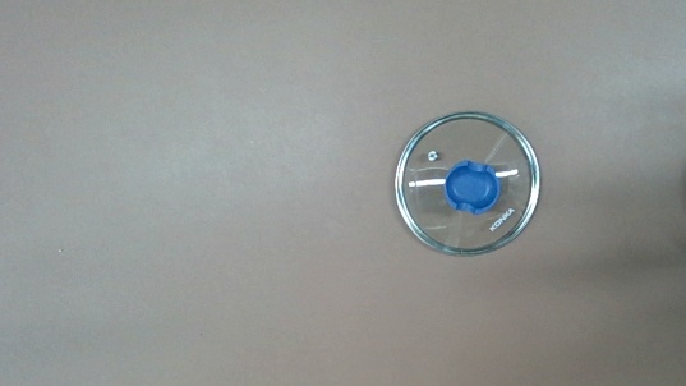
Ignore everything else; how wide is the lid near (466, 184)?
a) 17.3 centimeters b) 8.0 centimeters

a)

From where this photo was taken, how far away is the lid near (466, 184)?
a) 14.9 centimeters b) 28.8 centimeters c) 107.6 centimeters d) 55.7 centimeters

d)

